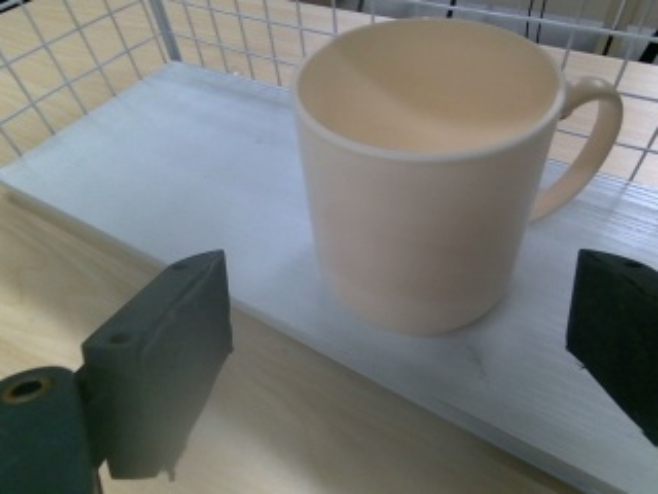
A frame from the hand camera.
Between pixel (x=476, y=120) and pixel (x=101, y=40), which is at greater depth? -> pixel (x=101, y=40)
Tell me how far into the scene the cream mug seen at (x=432, y=163) sits, measured from the camera. (Unit: centimeters) -> approx. 11.3 cm
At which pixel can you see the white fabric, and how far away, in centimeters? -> No white fabric in view, so I can't say.
